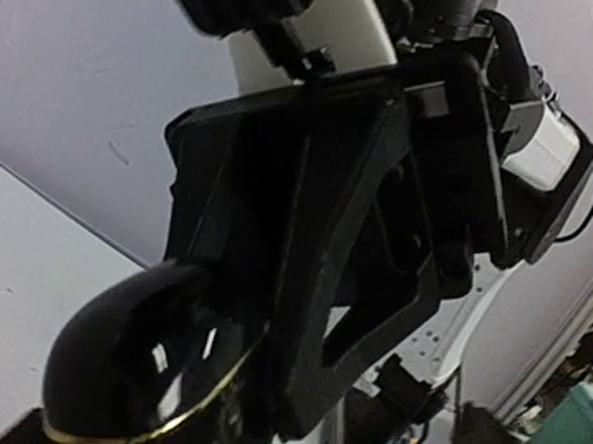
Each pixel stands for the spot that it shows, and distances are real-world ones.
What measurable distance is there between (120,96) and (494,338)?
697mm

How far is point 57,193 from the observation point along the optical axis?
0.832 m

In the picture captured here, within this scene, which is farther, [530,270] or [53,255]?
[530,270]

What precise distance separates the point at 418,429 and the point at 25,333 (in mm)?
460

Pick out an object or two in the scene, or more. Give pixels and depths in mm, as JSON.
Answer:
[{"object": "glossy black charging case", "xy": [154, 419], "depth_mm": 71}]

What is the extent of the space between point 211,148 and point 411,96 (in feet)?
0.189

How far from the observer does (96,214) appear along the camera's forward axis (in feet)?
2.753

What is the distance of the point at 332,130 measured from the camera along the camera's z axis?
0.446ft

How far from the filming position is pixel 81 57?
0.768 m

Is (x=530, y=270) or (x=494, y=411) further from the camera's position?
(x=494, y=411)

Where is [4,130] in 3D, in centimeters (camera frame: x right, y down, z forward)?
(-46.6, -13.8, 80.7)

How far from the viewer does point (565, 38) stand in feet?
2.370

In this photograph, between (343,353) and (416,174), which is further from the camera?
(416,174)

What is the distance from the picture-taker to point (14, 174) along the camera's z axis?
0.824 metres

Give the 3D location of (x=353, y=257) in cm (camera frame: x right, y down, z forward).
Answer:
(1.5, 1.0, 15.1)

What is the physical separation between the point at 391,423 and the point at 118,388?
0.642m

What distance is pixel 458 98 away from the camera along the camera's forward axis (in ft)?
0.499

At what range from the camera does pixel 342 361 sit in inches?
4.94
